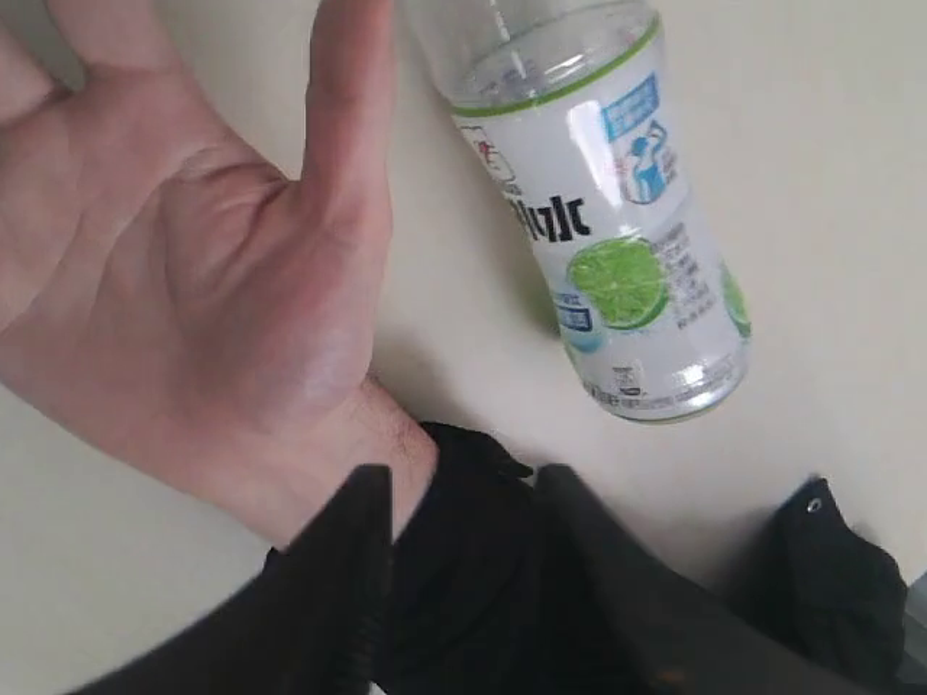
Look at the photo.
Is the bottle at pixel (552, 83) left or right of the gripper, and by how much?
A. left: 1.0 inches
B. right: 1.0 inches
B
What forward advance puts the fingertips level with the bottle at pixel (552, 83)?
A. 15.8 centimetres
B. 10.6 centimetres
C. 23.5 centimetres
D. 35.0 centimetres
B
